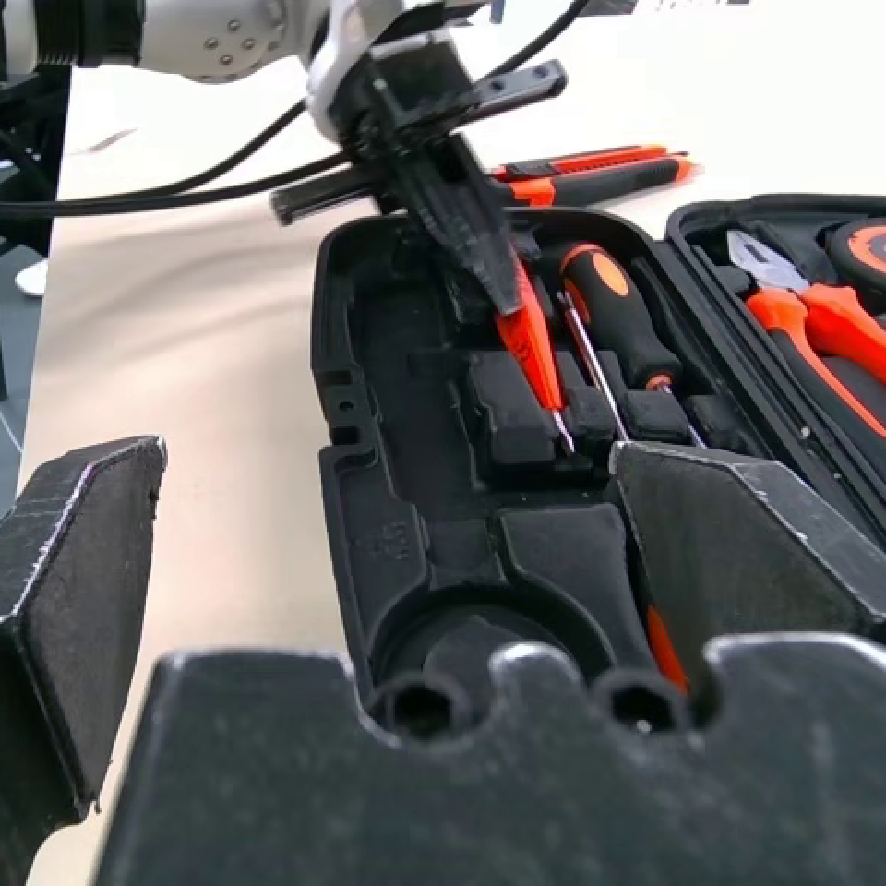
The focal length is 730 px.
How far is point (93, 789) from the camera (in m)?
0.068
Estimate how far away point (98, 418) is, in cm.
27.6
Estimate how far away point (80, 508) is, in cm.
7.1
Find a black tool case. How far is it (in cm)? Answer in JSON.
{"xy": [480, 539], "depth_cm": 20.6}
